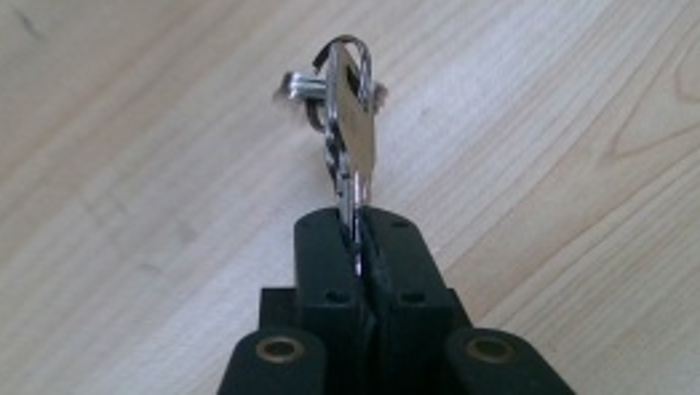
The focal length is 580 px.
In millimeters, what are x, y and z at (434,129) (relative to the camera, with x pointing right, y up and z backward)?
(26, 21, -187)

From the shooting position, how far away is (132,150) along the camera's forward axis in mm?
189

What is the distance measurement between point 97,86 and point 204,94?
3.9cm

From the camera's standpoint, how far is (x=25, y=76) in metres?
0.196

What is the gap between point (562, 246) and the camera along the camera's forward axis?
7.00 inches

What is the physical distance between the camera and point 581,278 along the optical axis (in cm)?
17.6

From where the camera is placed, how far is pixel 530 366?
0.070m

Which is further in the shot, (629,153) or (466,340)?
(629,153)

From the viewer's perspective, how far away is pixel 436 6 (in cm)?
19.6

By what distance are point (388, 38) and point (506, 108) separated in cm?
4.4

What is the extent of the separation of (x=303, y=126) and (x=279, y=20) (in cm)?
3.9

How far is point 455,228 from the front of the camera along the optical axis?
18.0 centimetres

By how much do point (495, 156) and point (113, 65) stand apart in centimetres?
13.1

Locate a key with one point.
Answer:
(351, 129)

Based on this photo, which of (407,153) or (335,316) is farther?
(407,153)

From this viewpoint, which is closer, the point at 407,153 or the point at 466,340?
the point at 466,340

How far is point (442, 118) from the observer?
0.188 m

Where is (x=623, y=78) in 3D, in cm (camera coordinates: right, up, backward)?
(8.3, 3.6, -18.8)
